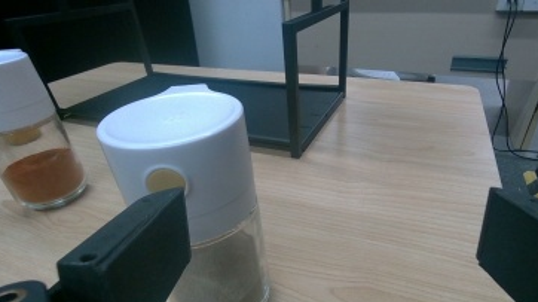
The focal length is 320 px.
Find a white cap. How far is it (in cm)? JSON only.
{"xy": [21, 104], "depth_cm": 27.7}
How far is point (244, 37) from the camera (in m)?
1.694
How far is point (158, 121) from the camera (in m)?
0.144
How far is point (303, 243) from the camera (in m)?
0.278
